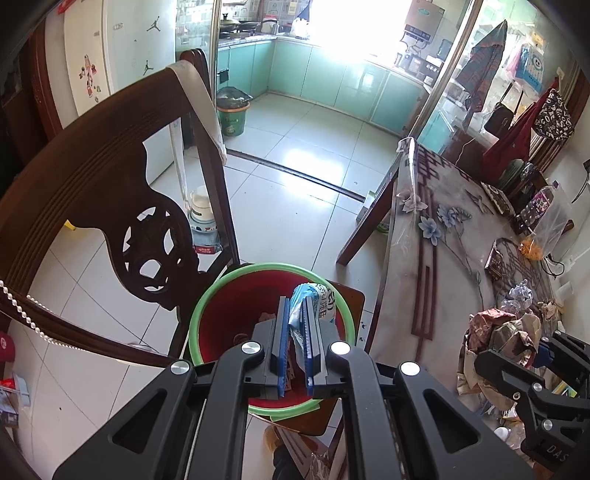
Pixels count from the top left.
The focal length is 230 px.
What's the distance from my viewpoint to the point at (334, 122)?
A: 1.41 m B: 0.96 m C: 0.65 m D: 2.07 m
D

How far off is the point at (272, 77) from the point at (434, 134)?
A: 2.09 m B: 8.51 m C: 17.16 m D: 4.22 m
A

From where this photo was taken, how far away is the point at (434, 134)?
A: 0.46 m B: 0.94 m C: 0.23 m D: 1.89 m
B

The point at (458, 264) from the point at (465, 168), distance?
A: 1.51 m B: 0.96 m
B

